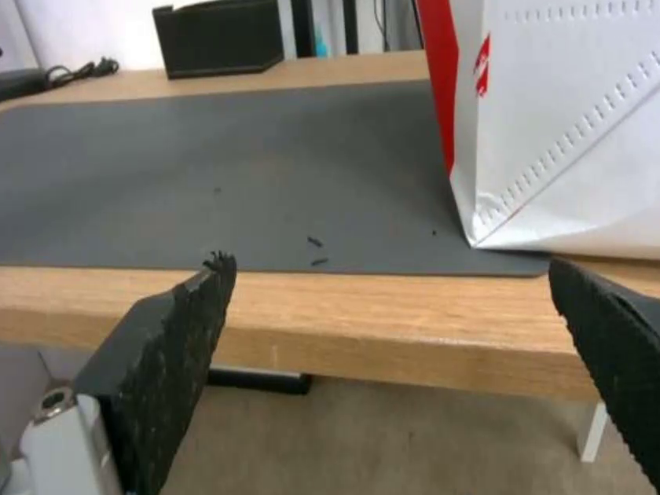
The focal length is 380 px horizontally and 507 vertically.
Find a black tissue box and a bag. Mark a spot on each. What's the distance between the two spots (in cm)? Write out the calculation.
Black tissue box: at (229, 35), depth ≈ 69.2 cm
Bag: at (588, 100), depth ≈ 19.6 cm
Offset across the image ≈ 44.7 cm
Depth offset = 69.2 − 19.6 = 49.6 cm
Total distance = √(offset across the image² + depth offset²) = √(44.7² + 49.6²) = 66.8 cm
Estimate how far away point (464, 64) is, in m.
0.224
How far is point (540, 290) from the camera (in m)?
0.224
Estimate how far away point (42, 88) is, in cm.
77.6
